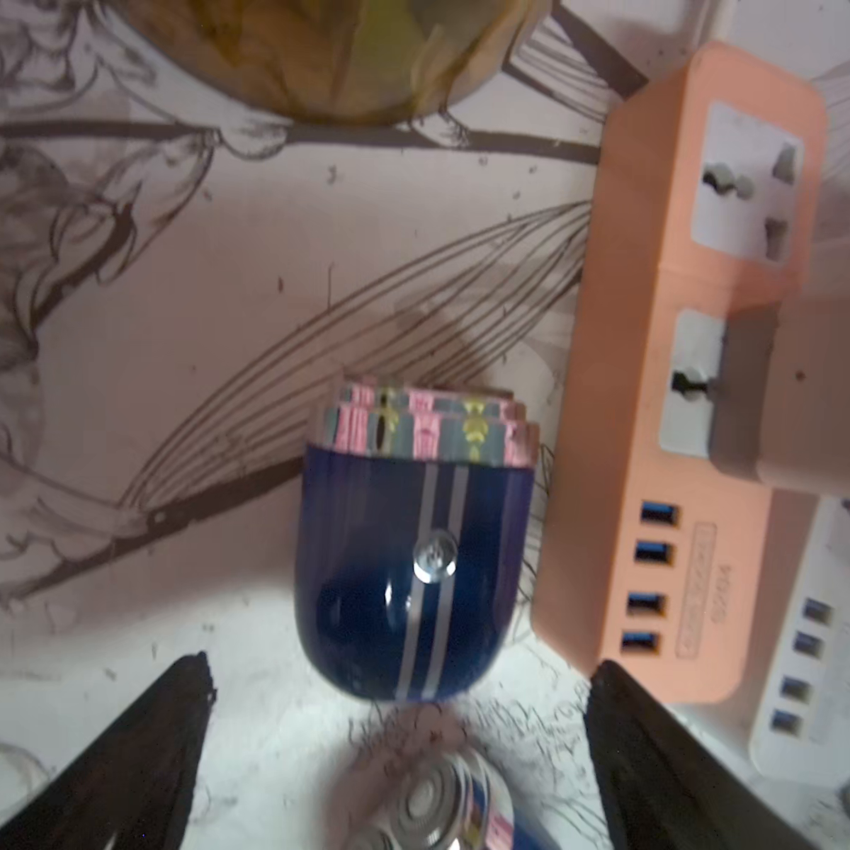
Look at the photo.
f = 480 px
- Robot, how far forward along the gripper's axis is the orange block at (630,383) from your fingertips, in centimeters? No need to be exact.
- 5 centimeters.
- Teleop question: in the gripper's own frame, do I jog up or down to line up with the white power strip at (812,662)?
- Down.
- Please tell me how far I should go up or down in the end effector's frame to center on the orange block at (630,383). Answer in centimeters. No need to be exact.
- Up by 4 centimeters.
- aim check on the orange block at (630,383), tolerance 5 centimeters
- Nope.
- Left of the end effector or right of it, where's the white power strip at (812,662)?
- Right.
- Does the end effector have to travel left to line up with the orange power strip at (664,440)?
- Nope.
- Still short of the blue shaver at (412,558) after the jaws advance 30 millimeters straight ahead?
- Nope.
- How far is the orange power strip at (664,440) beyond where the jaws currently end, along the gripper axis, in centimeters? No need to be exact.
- 4 centimeters.
